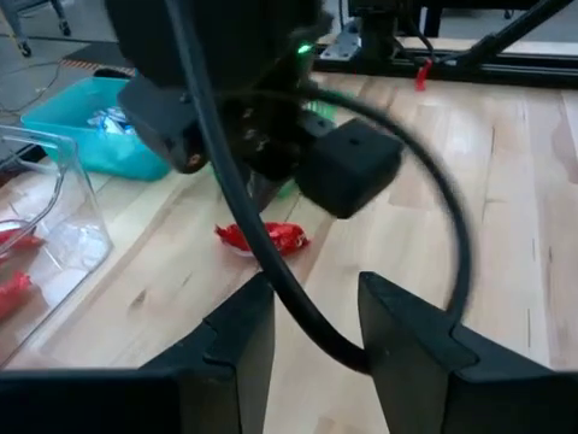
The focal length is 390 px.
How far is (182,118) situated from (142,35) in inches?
1.96

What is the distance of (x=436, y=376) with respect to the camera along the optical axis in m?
0.06

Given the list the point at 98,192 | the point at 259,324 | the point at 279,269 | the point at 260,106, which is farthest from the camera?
the point at 98,192

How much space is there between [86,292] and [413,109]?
1.468 feet

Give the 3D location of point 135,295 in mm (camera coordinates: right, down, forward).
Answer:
(-131, 67, 327)

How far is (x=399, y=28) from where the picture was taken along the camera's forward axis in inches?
23.71

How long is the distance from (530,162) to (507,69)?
0.677 feet

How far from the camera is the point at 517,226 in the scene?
0.35 metres

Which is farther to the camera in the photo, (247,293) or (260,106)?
(260,106)

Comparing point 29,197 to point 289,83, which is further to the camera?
point 29,197

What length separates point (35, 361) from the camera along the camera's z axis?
0.946 feet

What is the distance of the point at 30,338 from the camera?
30.4cm

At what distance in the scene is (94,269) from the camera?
354 millimetres

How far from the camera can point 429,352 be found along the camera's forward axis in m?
0.07

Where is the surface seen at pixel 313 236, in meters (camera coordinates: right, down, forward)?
(0.023, 0.018, 0.364)

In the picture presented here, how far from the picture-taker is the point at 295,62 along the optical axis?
7.94 inches

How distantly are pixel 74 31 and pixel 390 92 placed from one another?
14.575ft
